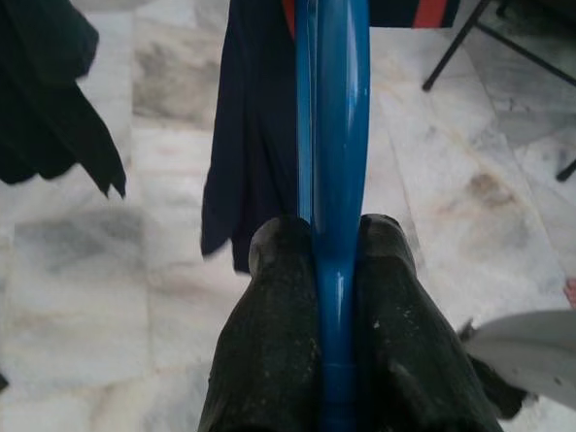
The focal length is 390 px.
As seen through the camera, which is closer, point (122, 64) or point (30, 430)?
point (30, 430)

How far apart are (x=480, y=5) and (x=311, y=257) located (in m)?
1.091

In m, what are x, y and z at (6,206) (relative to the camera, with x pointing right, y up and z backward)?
(-0.601, 0.020, -0.830)

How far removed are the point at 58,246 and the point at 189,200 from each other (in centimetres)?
28.1

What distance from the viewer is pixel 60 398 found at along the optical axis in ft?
2.250

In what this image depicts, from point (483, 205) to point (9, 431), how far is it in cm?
106.5

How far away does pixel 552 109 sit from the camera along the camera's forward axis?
3.469 feet

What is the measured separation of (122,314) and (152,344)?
85mm

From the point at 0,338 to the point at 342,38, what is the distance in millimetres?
886

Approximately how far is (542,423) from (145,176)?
0.986 meters

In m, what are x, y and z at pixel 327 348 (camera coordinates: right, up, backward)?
(0.007, -0.024, -0.068)

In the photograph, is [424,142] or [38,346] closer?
[38,346]

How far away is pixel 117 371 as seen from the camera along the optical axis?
0.712m

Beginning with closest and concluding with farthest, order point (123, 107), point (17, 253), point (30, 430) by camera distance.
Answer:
point (30, 430) < point (17, 253) < point (123, 107)

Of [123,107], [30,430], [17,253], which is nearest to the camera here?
[30,430]

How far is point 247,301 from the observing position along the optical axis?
66 millimetres

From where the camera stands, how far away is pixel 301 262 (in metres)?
0.072

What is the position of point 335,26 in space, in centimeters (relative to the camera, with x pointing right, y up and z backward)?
(0.8, 3.2, -6.6)

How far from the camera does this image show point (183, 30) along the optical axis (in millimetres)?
1063

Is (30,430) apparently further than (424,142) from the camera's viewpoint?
No

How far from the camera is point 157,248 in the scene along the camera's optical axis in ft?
2.665

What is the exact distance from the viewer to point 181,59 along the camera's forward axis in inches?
40.20

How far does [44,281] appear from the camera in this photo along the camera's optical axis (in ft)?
2.521
